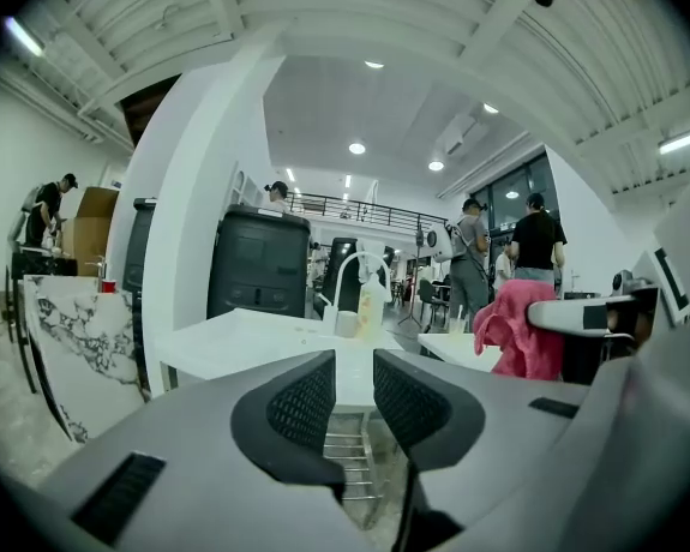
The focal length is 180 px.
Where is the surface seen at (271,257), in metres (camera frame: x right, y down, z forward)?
(-0.422, -0.104, 1.008)

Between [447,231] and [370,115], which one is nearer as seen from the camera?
[447,231]

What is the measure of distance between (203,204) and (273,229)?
397 mm

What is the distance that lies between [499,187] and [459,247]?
19.282 feet

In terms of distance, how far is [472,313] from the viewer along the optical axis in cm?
171.4

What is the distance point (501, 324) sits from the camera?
0.500 feet

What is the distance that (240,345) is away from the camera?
0.57 metres

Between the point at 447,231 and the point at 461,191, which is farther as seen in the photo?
the point at 461,191

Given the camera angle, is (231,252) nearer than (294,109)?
Yes

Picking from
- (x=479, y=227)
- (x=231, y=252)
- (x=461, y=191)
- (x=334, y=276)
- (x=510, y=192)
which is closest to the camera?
(x=231, y=252)

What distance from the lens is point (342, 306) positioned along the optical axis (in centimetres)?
136.3

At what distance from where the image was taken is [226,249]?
0.92 metres

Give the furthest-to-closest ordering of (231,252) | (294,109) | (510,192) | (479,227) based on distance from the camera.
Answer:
(510,192) → (294,109) → (479,227) → (231,252)

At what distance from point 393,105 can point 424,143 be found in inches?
70.51

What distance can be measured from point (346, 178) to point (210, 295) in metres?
6.55

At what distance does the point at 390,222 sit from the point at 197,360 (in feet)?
23.52

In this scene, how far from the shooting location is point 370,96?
11.036 feet

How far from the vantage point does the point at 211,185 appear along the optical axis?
28.26 inches

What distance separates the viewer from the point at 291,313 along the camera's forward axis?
1074 millimetres

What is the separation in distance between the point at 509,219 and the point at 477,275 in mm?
5427

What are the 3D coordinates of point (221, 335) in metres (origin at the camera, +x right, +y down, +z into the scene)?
(-0.441, 0.216, 0.573)

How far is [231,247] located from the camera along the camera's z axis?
920mm

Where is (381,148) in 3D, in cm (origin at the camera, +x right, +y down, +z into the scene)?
(118.3, -429.6, 521.5)
